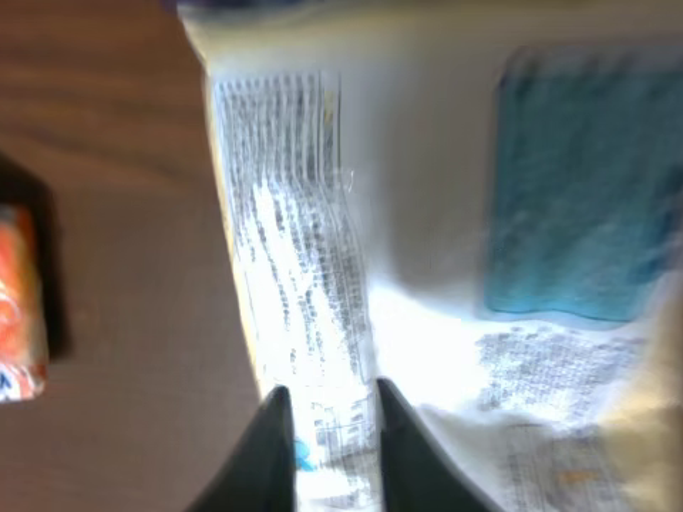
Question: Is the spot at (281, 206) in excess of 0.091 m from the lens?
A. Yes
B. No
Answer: A. Yes

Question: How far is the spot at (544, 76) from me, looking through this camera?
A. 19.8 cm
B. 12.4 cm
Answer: B. 12.4 cm

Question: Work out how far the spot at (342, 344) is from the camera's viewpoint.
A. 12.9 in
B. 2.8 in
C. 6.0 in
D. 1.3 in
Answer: C. 6.0 in

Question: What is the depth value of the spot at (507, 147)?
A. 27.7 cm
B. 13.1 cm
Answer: B. 13.1 cm

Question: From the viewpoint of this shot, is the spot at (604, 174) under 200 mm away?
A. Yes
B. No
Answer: A. Yes

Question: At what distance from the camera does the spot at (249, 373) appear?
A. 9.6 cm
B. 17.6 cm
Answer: B. 17.6 cm

